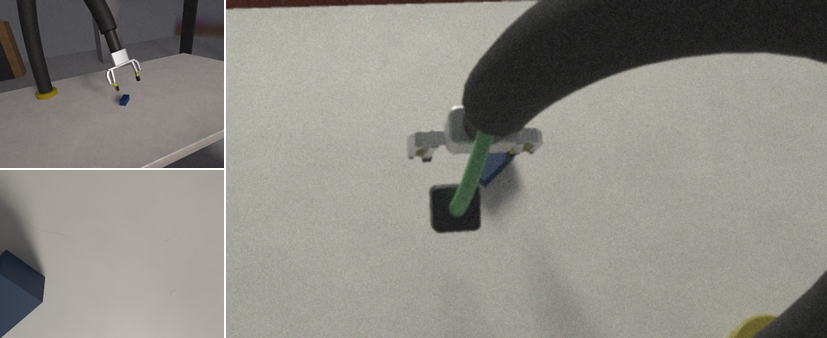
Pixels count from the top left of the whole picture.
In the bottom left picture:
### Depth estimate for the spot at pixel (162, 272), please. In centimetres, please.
It's roughly 16.1 cm from the lens.

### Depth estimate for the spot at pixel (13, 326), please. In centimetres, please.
It's roughly 14.4 cm from the lens.

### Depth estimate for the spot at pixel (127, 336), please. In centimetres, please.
It's roughly 18.2 cm from the lens.

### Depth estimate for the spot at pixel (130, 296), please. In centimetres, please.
It's roughly 16.7 cm from the lens.

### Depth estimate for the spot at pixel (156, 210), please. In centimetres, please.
It's roughly 14.2 cm from the lens.

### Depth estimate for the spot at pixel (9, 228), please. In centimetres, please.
It's roughly 13.9 cm from the lens.

